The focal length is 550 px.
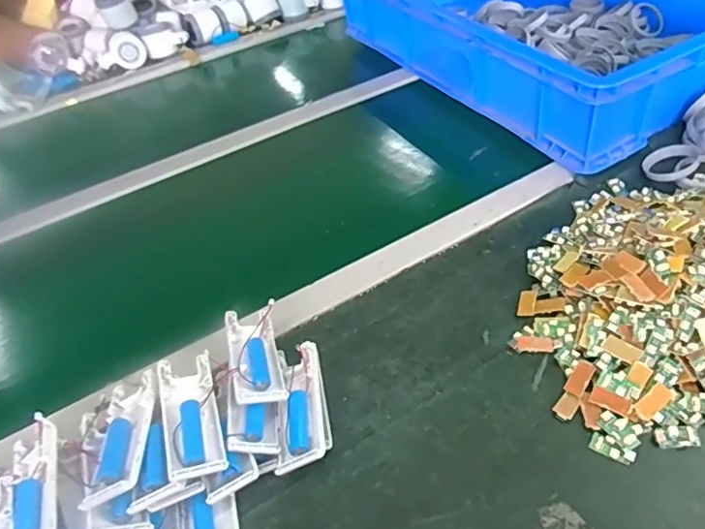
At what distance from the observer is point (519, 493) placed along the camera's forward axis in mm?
394

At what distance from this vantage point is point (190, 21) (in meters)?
1.039

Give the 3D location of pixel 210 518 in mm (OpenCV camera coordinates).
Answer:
(-101, 182, 406)

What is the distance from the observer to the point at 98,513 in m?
0.393

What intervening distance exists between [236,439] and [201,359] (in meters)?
0.076

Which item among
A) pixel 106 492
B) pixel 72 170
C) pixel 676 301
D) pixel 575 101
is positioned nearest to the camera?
pixel 106 492

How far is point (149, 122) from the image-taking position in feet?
3.546

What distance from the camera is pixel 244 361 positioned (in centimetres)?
45.4

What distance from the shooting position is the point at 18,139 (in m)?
0.985

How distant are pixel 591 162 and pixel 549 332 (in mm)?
243

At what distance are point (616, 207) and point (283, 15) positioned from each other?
2.504 feet

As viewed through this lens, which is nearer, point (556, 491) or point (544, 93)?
point (556, 491)

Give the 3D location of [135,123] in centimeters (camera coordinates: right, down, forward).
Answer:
(-40.2, -26.3, 106.9)

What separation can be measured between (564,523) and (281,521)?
7.95 inches

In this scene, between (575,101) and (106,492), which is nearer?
(106,492)

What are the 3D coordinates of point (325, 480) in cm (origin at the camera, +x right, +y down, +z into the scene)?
(-2.0, 16.5, 42.7)

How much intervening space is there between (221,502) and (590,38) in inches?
30.11

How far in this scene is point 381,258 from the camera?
1.887ft

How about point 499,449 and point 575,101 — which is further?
point 575,101

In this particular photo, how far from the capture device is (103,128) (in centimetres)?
104.5

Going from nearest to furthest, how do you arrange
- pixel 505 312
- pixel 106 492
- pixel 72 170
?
1. pixel 106 492
2. pixel 505 312
3. pixel 72 170

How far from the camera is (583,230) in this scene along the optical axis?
54.8 centimetres

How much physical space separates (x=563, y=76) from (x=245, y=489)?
1.667 ft
